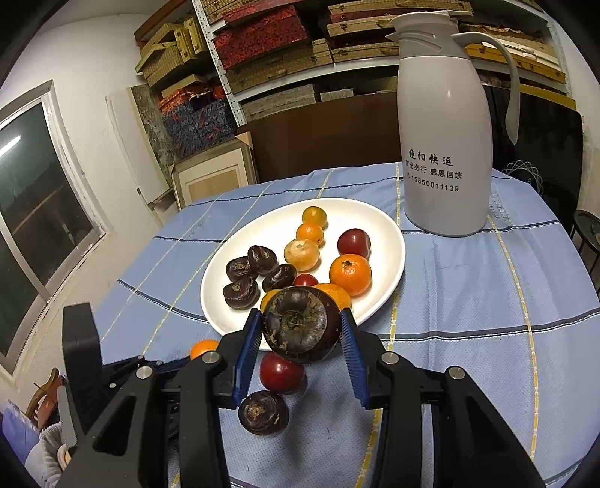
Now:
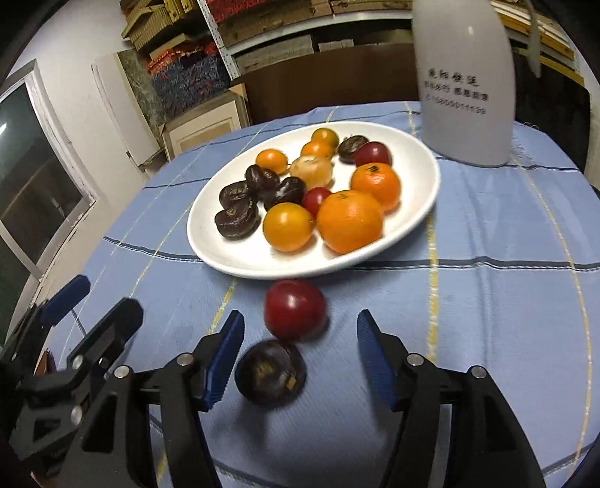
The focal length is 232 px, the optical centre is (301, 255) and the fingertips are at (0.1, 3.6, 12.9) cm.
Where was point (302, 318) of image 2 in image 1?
[286, 379]
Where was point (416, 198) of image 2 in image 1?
[385, 279]
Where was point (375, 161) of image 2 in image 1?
[352, 252]
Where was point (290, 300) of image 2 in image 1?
[277, 367]
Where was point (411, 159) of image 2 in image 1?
[386, 242]
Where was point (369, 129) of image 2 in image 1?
[354, 209]
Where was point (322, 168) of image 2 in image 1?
[310, 254]
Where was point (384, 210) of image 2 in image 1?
[355, 295]
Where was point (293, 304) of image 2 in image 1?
[280, 369]
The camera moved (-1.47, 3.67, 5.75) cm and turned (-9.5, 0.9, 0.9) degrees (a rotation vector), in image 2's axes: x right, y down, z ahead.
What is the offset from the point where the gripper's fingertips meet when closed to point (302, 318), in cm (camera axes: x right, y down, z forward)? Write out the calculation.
Same point in image 1: (286, 379)
Lens distortion: too large to triangulate
Depth by eye: about 12.3 cm
Right of the camera = (x - centre x) * depth / focal length = (302 - 301) * 12.3 / 232 = 0.1 cm
Down from the camera = (y - centre y) * depth / focal length = (318 - 255) * 12.3 / 232 = 3.3 cm
Offset = (right, down, depth) - fingertips = (0.1, 3.3, 12.3) - (0.1, 3.6, 12.9) = (0.0, -0.3, -0.6) cm
Between the fingers? yes
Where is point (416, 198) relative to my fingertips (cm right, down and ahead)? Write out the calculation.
Same point in image 1: (385, 279)
Lens distortion: too large to triangulate
Depth by eye: about 17.1 cm
Right of the camera: about 9.5 cm
Down from the camera: about -4.8 cm
Offset = (right, down, depth) - fingertips = (9.5, -4.8, 17.1) - (0.1, 3.6, 12.9) = (9.4, -8.4, 4.2) cm
Between the fingers? no
